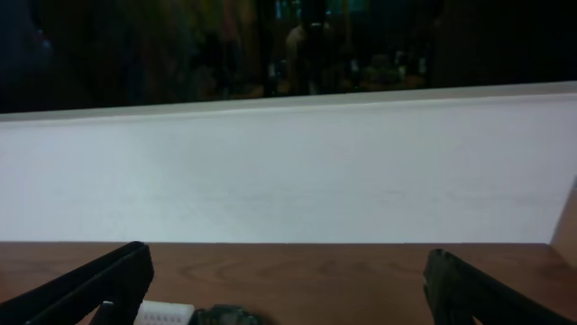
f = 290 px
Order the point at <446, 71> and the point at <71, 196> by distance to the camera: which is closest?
The point at <446, 71>.
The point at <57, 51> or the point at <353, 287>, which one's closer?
The point at <353, 287>.
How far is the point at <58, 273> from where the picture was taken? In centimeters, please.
Approximately 73.9 centimeters.
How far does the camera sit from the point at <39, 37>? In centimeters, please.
Approximately 73.1 centimeters.
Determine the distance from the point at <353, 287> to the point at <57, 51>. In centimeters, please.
Approximately 92.4 centimeters.
